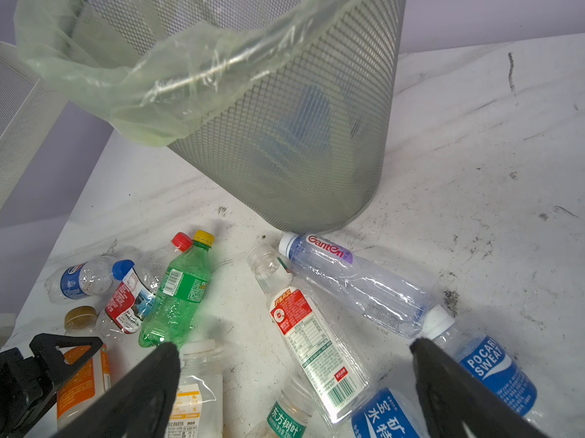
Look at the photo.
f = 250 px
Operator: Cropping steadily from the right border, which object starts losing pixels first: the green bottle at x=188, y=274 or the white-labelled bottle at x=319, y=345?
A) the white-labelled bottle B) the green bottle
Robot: A) the white-labelled bottle
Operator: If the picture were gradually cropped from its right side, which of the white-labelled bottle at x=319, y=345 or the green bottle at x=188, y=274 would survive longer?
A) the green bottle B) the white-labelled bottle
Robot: A) the green bottle
